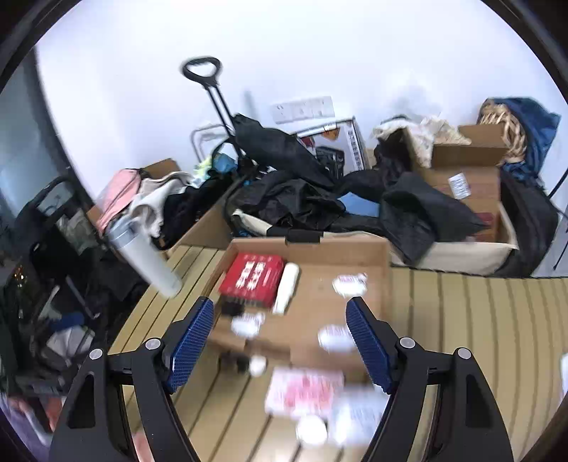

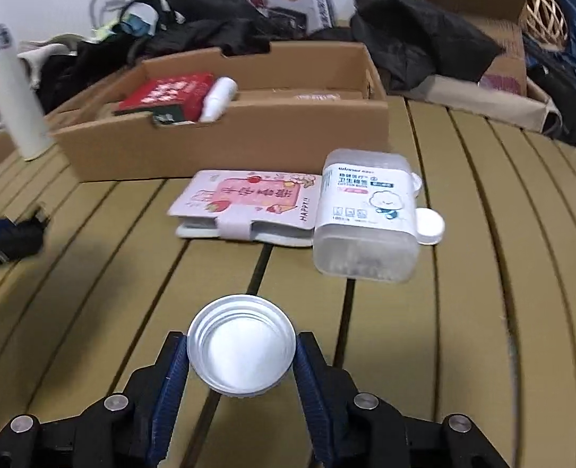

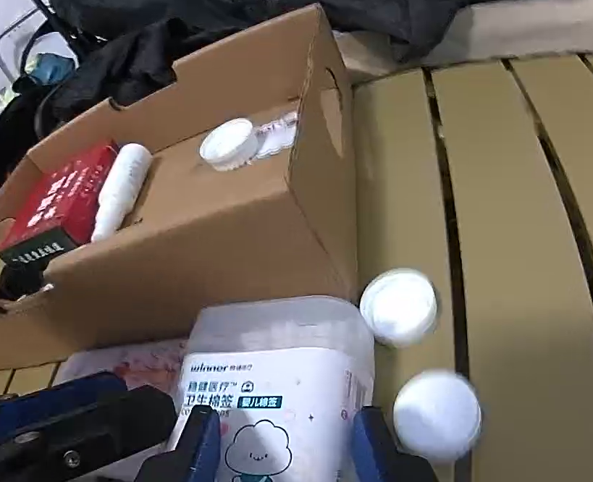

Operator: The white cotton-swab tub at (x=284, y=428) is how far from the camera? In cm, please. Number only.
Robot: 11
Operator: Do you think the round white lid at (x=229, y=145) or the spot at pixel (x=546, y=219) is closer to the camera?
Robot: spot at pixel (x=546, y=219)
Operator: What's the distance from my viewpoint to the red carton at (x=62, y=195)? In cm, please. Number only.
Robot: 33
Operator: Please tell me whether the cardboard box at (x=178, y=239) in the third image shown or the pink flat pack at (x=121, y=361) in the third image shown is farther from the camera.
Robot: pink flat pack
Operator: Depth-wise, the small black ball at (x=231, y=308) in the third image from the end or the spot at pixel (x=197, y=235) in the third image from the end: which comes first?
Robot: small black ball at (x=231, y=308) in the third image from the end
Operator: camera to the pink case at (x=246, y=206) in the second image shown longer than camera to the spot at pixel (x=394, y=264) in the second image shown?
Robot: Yes.
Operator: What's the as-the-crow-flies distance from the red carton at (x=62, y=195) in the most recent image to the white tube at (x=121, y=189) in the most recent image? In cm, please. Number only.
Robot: 6
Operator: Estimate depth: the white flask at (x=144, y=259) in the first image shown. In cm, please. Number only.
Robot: 41
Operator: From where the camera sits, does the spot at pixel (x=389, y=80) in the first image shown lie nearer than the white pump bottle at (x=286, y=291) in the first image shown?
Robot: No.
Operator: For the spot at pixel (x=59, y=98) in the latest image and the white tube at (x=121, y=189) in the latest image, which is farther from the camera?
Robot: spot at pixel (x=59, y=98) in the latest image
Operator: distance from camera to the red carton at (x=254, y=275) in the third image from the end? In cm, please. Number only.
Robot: 42
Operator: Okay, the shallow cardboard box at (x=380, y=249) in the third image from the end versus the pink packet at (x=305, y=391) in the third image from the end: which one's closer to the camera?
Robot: pink packet
